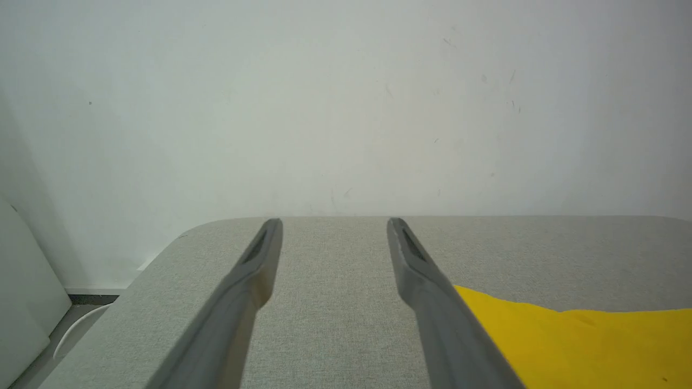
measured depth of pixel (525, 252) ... 38.9 centimeters.
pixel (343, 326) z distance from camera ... 27.4 centimeters.
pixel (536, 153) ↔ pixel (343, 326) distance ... 63.3 centimeters.
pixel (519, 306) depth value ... 28.5 centimeters.
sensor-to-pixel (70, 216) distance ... 69.0 centimeters.
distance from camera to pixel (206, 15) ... 50.3 centimeters.
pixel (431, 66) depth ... 54.5 centimeters.
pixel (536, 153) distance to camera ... 62.5 centimeters.
